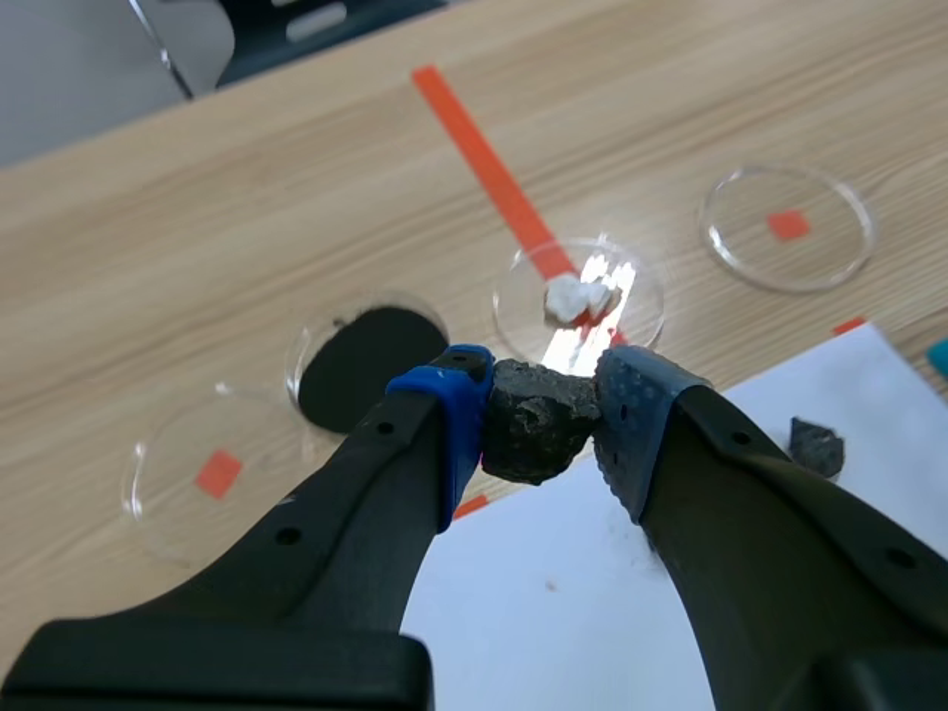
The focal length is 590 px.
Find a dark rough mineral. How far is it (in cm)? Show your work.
Location: (541, 418)
Endpoints: (486, 415), (588, 436)
Span in the image = sqrt((588 - 486)^2 + (436 - 415)^2) = 104 px
Physical span: about 2.2 cm
Distance from the camera = focal length * physical span / span in the image = 590 * 2.2 / 104 = 12.5 cm
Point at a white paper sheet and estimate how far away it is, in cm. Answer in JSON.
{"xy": [544, 606], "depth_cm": 24.7}
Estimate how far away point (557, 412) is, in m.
0.118
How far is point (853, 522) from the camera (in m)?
0.072
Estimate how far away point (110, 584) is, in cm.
26.9
